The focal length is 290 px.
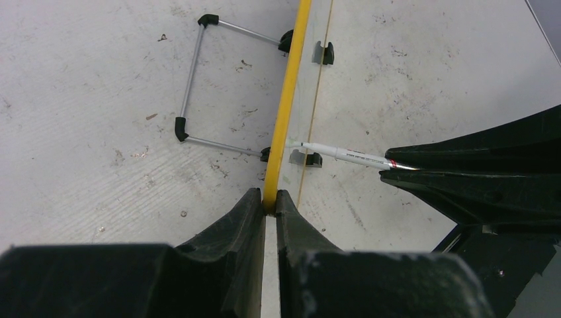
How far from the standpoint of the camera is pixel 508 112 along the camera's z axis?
497 millimetres

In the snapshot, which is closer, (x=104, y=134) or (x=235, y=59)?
(x=104, y=134)

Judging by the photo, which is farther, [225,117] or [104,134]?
[225,117]

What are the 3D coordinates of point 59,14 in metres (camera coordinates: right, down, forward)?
(-0.226, -0.152, 0.291)

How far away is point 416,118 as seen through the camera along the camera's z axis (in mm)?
427

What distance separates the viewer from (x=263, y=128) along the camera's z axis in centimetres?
34.7

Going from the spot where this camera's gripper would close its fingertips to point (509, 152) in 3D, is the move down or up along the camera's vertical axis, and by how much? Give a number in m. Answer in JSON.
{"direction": "up", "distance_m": 0.023}

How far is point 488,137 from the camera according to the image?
0.637 ft

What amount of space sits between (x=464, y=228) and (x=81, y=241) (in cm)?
49.8

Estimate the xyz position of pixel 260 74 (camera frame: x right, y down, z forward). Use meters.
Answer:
(-0.023, -0.109, 0.354)

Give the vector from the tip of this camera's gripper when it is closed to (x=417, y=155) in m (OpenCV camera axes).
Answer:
(0.114, -0.023, 0.074)

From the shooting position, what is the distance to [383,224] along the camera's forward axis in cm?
38.5

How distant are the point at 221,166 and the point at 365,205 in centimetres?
19.6

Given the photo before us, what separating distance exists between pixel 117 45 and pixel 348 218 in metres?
0.336

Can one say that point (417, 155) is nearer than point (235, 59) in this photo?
Yes

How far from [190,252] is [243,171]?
0.263m

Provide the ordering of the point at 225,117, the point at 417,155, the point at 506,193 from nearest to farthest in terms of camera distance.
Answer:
the point at 506,193
the point at 417,155
the point at 225,117

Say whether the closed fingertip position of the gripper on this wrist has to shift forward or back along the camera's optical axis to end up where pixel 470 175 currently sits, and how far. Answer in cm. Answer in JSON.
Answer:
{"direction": "forward", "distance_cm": 4.4}

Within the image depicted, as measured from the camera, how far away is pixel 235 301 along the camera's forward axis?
6.1 centimetres

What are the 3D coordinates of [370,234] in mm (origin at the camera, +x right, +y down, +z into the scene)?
(121, 94, 377)

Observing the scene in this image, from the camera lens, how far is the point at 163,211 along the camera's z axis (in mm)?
300

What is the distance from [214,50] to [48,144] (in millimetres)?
197

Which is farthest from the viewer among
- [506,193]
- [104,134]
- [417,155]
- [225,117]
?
[225,117]

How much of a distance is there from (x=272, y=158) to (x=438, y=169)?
16.0 cm

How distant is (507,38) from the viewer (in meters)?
0.521

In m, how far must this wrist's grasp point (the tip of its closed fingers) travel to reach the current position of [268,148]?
0.196

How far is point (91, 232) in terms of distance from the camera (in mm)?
277
